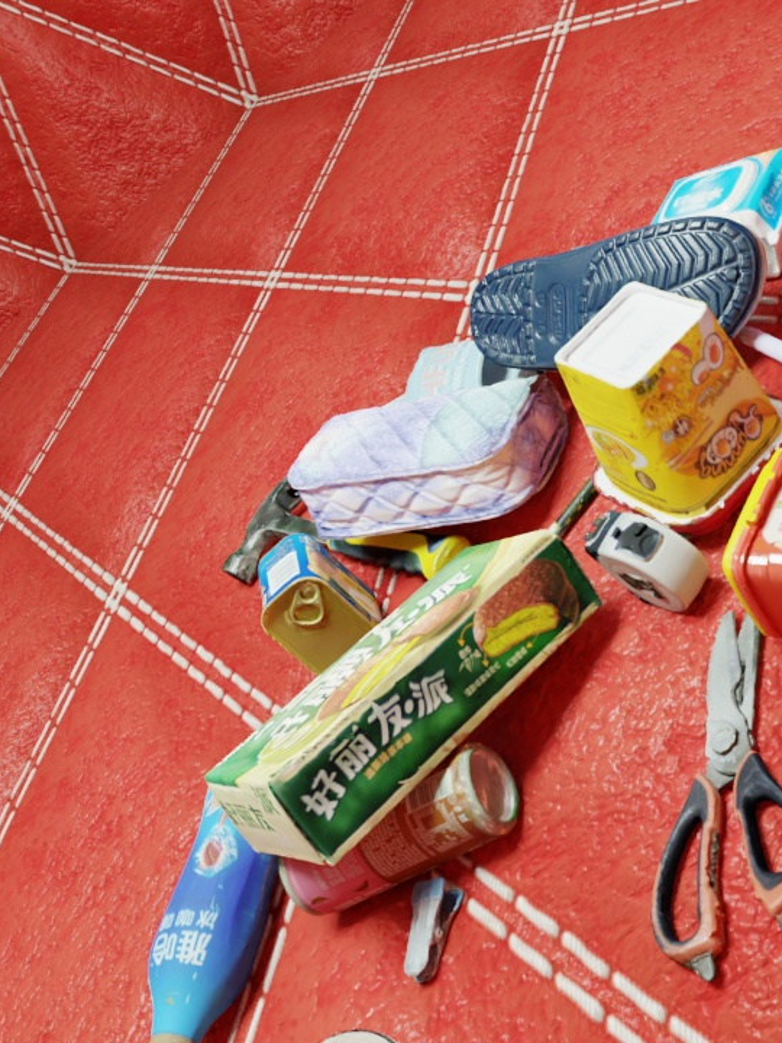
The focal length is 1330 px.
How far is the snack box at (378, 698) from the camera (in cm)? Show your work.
Edge pixels: (246, 840), (570, 553)
True span across the line of sight ≈ 26.3 cm
Apparent span = √((570 - 246)² + (840 - 553)²) = 433 px
Depth = focal length × true span / apparent span = 1330 × 26.3 / 433 = 80.8 cm
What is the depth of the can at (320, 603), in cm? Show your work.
Edge pixels: (262, 557), (354, 643)
True span across the line of sight ≈ 9.4 cm
Apparent span = √((354 - 262)² + (643 - 557)²) = 126 px
Depth = focal length × true span / apparent span = 1330 × 9.4 / 126 = 99.2 cm
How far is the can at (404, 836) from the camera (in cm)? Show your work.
Edge pixels: (297, 904), (510, 771)
True span across the line of sight ≈ 15.0 cm
Apparent span = √((510 - 297)² + (904 - 771)²) = 251 px
Depth = focal length × true span / apparent span = 1330 × 15.0 / 251 = 79.5 cm
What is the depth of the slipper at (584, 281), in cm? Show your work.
Edge pixels: (470, 320), (762, 266)
True span across the line of sight ≈ 22.0 cm
Apparent span = √((762 - 470)² + (320 - 266)²) = 297 px
Depth = focal length × true span / apparent span = 1330 × 22.0 / 297 = 98.5 cm
